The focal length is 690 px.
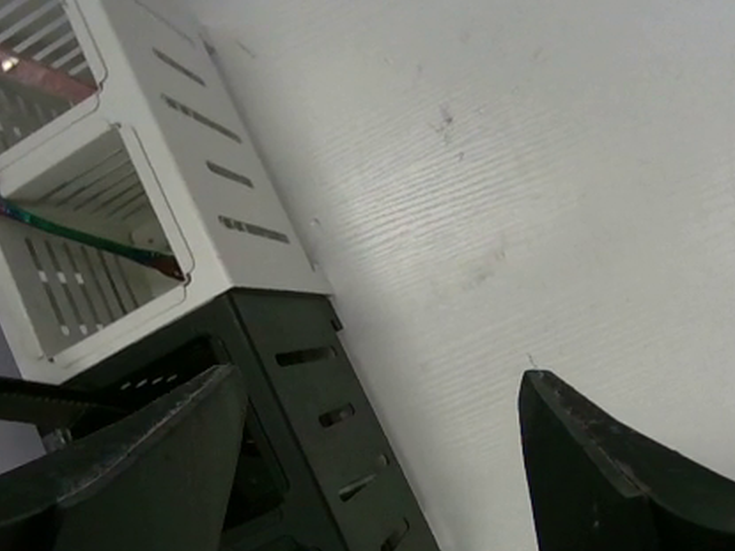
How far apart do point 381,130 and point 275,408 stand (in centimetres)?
19.5

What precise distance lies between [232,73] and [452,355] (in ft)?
0.710

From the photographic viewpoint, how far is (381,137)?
0.404m

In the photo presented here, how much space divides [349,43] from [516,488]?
27.2 cm

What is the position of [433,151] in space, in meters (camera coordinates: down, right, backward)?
(-0.070, 0.038, -0.395)

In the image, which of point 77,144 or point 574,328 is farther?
point 574,328

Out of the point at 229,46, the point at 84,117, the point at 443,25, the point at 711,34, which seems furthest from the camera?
the point at 229,46

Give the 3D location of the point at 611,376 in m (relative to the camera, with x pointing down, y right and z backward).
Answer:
(0.054, 0.131, -0.362)

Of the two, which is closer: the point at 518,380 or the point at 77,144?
the point at 77,144

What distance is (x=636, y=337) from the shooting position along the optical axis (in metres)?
0.360

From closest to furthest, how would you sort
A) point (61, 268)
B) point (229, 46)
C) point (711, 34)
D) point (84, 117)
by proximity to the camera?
1. point (84, 117)
2. point (61, 268)
3. point (711, 34)
4. point (229, 46)

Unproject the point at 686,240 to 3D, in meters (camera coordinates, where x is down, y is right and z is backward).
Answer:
(-0.019, 0.168, -0.357)

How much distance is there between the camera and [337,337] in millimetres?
386

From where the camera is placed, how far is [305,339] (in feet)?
1.097

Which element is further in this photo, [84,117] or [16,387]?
[84,117]

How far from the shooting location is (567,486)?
10.4cm

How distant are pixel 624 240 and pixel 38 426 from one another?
11.69 inches

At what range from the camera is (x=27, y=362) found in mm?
301

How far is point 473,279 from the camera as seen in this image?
0.385 metres

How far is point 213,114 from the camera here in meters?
0.368

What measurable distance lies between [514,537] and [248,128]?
0.283 meters

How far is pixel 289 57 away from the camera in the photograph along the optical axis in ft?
1.385

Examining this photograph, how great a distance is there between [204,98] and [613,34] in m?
0.221
